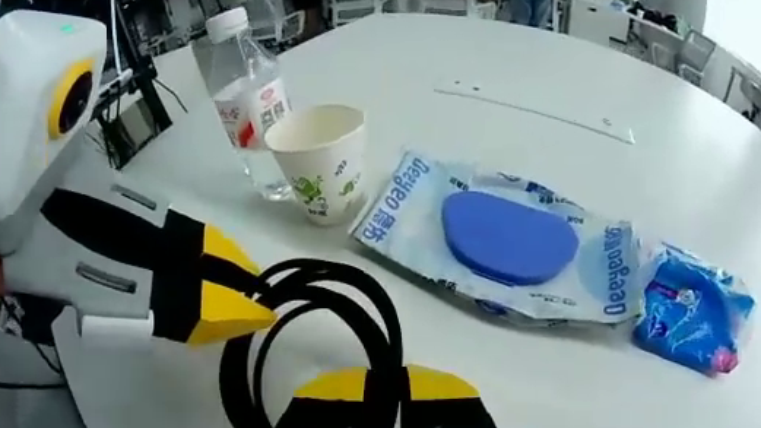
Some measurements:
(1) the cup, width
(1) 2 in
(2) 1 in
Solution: 1
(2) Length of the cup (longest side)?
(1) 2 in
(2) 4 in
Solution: 2
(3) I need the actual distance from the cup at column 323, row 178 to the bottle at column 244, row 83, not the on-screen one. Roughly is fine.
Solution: 4 in.
